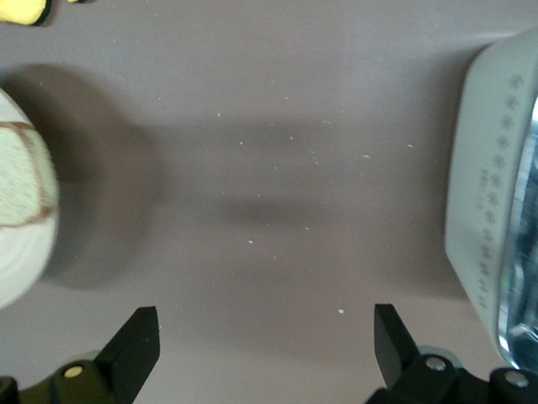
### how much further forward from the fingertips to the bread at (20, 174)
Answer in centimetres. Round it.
22 centimetres

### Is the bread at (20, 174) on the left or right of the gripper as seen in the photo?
Left

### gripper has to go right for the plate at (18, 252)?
No

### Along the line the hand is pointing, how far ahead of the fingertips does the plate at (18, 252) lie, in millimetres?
231 millimetres

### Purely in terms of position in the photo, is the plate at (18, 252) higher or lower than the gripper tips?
Higher

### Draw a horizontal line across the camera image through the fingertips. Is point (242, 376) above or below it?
Below

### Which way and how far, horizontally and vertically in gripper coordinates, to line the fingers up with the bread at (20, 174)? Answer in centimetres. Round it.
27 centimetres left and 4 centimetres up

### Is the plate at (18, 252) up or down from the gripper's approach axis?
Down

